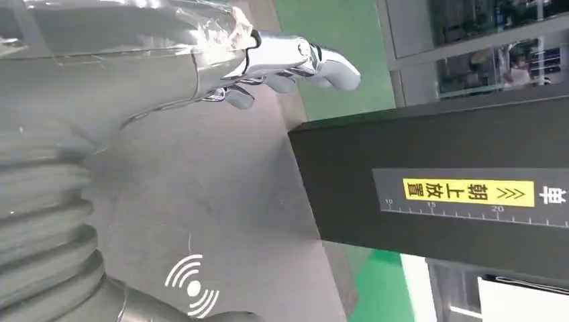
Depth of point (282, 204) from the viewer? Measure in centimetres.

Approximately 31.0 cm.

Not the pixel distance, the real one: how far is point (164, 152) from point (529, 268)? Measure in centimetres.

About 29.3 cm, straight-line.

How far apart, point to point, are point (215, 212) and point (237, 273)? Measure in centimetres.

The distance is about 6.3 cm.

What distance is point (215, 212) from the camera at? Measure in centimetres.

About 24.4 cm from the camera.

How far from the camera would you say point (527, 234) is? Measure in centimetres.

Its depth is about 21.2 cm.

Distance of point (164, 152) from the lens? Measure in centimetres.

20.9 cm or so.

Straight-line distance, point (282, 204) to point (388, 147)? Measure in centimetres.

About 12.6 cm apart.

